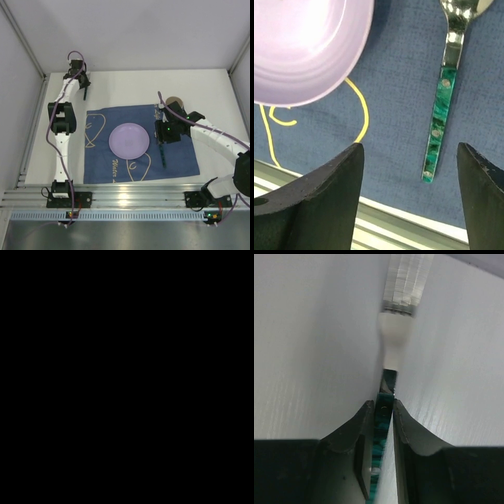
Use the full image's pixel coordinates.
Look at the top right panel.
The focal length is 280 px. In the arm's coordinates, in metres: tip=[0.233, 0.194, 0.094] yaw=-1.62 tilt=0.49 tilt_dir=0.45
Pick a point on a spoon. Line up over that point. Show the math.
Spoon: at (449, 70)
Going straight down, the gripper lands at: (434, 94)
Offset right in the image ≈ 0.009 m
Offset up in the image ≈ 0.020 m
Image right, in the arm's axes = (cos(yaw), sin(yaw)) = (cos(-1.62), sin(-1.62)) = (-0.049, -0.999)
Image up, in the arm's axes = (-sin(yaw), cos(yaw)) = (0.999, -0.049)
Move = offset right · image right + offset up · image up = 0.009 · (-0.049, -0.999) + 0.020 · (0.999, -0.049) = (0.020, -0.010) m
New position = tip + move = (0.233, 0.194) + (0.020, -0.010) = (0.253, 0.184) m
Length of the move = √(0.020² + (-0.010)²) = 0.022 m
Lined up already (within 0.02 m)? 0.022 ≥ 0.02, so no
